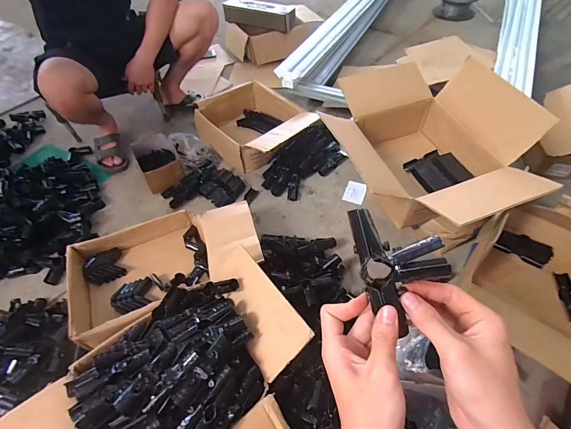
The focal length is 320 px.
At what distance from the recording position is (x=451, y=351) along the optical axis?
27.4 centimetres

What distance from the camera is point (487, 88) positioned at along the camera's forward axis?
823mm

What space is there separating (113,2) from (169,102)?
0.38 m

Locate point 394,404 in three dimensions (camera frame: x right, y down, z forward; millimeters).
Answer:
(87, 153, 262)

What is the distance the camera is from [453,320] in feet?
1.09

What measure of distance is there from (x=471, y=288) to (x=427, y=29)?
1.79 m

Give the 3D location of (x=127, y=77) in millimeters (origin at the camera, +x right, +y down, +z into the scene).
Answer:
(-583, -502, 1194)

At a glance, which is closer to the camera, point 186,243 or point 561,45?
point 186,243

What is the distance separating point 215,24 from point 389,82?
719 mm

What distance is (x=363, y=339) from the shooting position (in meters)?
0.32

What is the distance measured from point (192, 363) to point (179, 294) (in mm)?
196

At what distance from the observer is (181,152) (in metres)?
1.24

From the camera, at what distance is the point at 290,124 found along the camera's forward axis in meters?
1.14

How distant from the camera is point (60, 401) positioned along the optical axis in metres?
0.60

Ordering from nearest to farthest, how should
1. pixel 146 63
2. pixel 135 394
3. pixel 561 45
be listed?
pixel 135 394
pixel 146 63
pixel 561 45

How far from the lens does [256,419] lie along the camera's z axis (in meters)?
0.60

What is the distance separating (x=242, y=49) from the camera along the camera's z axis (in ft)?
5.50

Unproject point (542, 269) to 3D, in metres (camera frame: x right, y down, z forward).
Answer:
(0.669, 0.142, 0.848)

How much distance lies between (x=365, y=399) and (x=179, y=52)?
4.337ft

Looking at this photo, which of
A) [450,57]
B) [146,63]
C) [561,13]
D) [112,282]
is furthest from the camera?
[561,13]

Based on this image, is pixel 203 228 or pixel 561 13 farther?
pixel 561 13

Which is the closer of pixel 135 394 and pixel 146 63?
pixel 135 394

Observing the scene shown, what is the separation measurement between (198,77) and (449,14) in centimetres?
149.1
